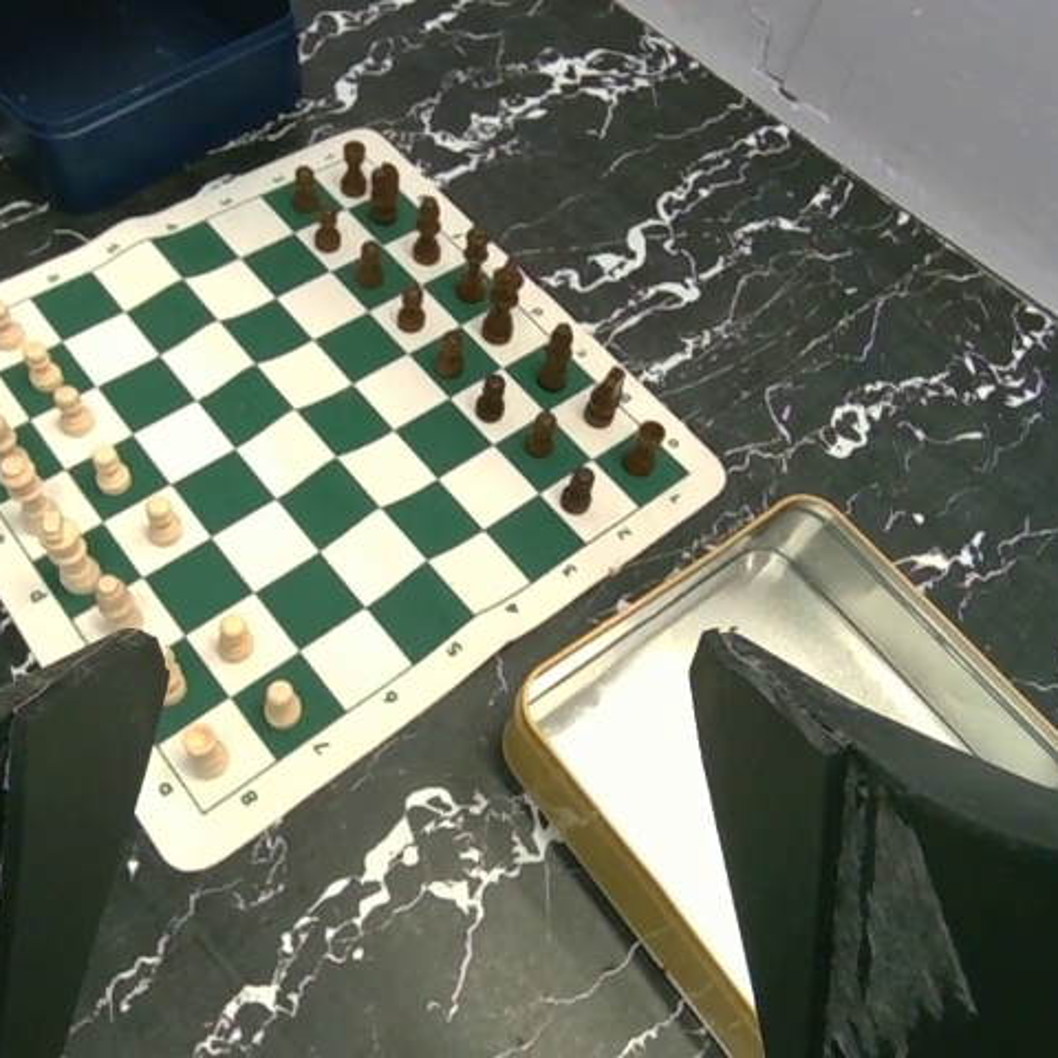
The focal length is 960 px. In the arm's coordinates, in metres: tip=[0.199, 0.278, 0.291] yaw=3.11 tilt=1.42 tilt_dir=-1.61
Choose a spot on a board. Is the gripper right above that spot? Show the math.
Board: pixel (389, 545)
Spot straight below the gripper: (395, 939)
Gap right in the picture ≈ -0.010 m
Gap up in the picture ≈ 0.179 m
Picture right, in the arm's axes = (cos(yaw), sin(yaw)) = (cos(3.11), sin(3.11)) = (-1.000, 0.032)
Picture up, in the arm's axes = (-sin(yaw), cos(yaw)) = (-0.032, -1.000)
Move = gap right × picture right + gap up × picture up = -0.010 × (-1.000, 0.032) + 0.179 × (-0.032, -1.000) = (0.004, -0.179) m
New position = tip + move = (0.199, 0.278) + (0.004, -0.179) = (0.203, 0.099) m
Distance to move = √(0.004² + (-0.179)²) = 0.179 m
Lined up (within 0.02 m)? 0.179 ≥ 0.02, so no
